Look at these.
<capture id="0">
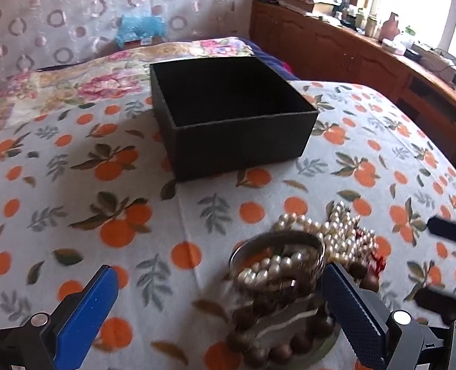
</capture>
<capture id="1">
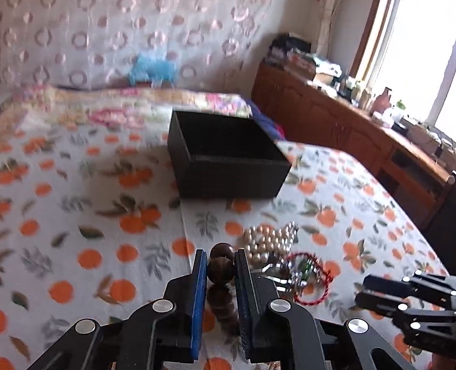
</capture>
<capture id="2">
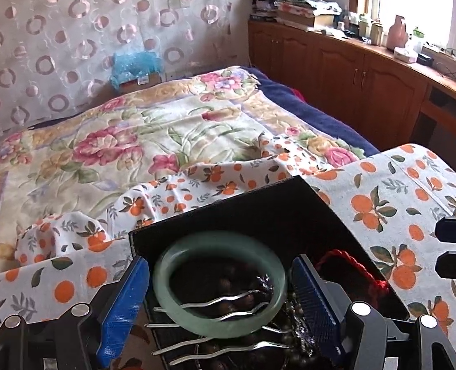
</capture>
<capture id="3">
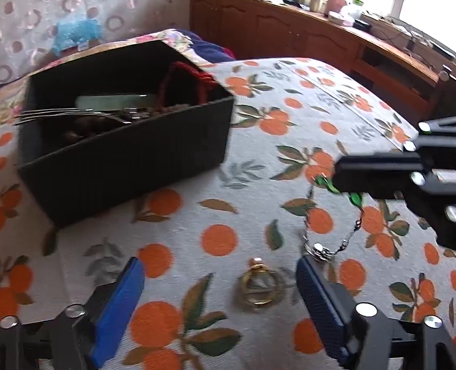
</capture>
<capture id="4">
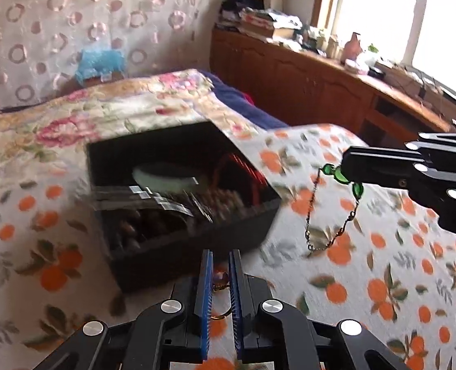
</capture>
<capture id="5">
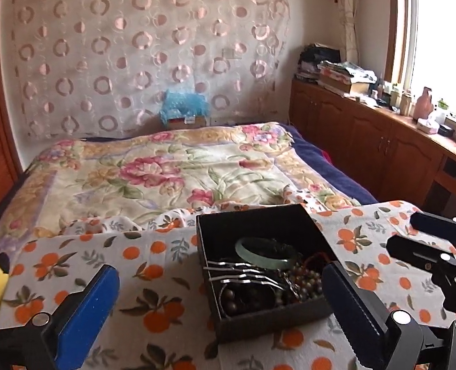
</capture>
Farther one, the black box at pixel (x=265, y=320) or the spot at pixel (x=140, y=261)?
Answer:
spot at pixel (x=140, y=261)
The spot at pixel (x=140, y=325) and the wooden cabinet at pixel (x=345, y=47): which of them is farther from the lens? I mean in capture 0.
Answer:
wooden cabinet at pixel (x=345, y=47)
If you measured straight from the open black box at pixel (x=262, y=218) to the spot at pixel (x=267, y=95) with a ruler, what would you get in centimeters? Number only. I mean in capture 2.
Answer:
104.0
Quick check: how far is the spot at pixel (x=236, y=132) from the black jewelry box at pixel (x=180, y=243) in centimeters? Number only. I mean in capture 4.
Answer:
83.2
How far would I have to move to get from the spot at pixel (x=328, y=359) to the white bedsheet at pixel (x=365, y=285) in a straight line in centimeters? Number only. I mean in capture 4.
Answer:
17.1
